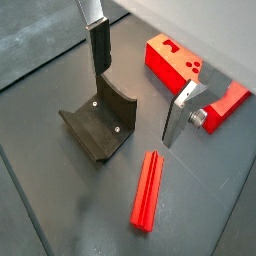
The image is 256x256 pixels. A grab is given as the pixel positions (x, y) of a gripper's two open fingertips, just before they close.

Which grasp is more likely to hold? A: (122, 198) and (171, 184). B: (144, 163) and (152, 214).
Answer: A

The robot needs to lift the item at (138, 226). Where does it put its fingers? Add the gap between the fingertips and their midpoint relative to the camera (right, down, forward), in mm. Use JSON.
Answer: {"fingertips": [[132, 184], [163, 198]], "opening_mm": 57, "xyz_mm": [40, 84, 277]}

